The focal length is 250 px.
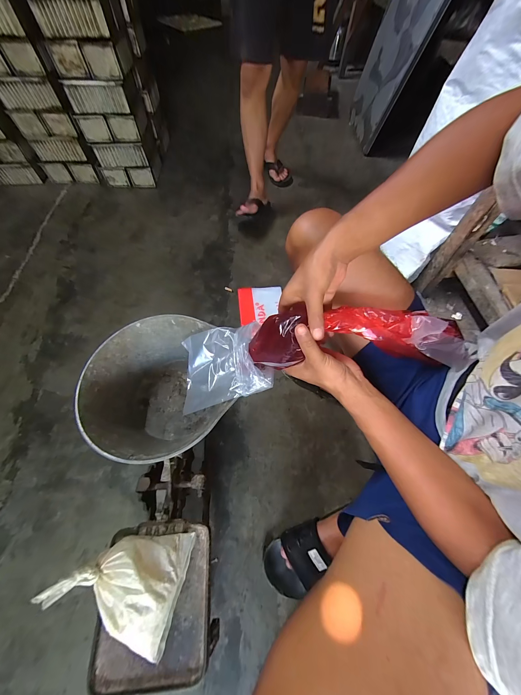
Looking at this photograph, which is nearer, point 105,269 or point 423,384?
point 423,384

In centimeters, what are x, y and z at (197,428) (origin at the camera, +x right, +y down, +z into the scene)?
(-11.9, 15.2, 46.1)

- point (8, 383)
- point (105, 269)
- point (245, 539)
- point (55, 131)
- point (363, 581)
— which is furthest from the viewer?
point (55, 131)

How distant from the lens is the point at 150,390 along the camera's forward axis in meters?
0.501

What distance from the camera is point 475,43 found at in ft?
1.819

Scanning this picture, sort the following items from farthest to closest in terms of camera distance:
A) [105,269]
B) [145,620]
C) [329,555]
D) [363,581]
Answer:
[105,269]
[329,555]
[145,620]
[363,581]

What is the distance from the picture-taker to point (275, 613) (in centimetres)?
47.6

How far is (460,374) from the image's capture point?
381 mm

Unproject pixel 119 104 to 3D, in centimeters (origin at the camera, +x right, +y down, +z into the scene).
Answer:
(-55.4, -95.7, 96.7)

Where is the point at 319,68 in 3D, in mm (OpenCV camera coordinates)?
(423, -1992, 1753)

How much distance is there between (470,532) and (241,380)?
0.315 metres

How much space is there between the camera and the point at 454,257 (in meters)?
0.719

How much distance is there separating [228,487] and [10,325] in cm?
85.3

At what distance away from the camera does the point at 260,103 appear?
0.893 metres

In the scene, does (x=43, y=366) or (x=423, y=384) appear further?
(x=43, y=366)

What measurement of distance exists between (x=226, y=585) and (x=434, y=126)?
3.957 ft

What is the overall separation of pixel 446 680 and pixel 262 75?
131.5cm

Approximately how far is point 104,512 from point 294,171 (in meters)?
1.575

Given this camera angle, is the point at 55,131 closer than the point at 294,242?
No

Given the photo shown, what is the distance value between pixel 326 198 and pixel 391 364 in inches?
43.81

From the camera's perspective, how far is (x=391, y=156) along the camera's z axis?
54.13 inches

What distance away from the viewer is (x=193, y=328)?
18.31 inches

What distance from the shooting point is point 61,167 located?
1185 mm
